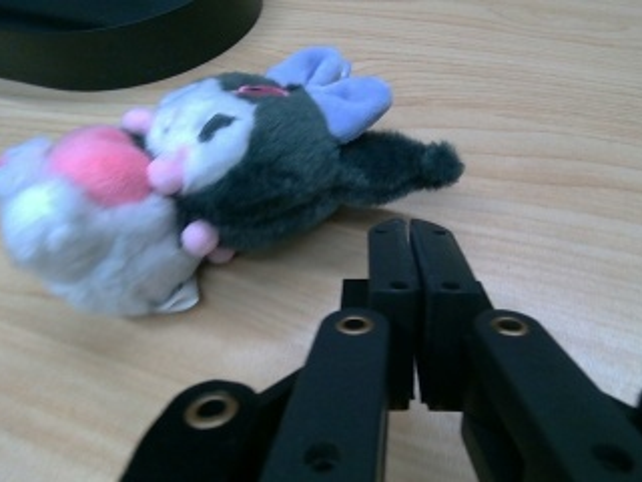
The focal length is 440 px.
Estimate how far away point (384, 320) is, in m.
0.073
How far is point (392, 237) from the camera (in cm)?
10.0
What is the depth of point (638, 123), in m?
0.193
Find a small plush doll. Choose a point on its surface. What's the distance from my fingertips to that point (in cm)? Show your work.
Where the fingertips would meet: pixel (404, 266), depth: about 11.2 cm
Small plush doll: pixel (85, 219), depth: about 10.5 cm
Ahead = object depth - fingertip depth = 10.5 - 11.2 = -0.7 cm
Right of the fingertips: about -7.8 cm
Down from the fingertips: about -1.2 cm
Straight-line distance = sqrt(ahead^2 + right^2 + down^2) = sqrt((-0.7)^2 + (-7.8)^2 + (-1.2)^2) = 7.9 cm
